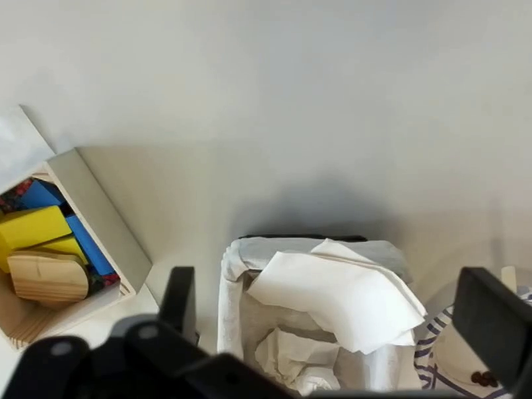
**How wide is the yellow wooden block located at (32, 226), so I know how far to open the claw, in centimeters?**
approximately 3 centimeters

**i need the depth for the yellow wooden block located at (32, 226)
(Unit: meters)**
approximately 0.43 meters

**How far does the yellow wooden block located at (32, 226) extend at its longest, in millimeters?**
approximately 59 millimeters

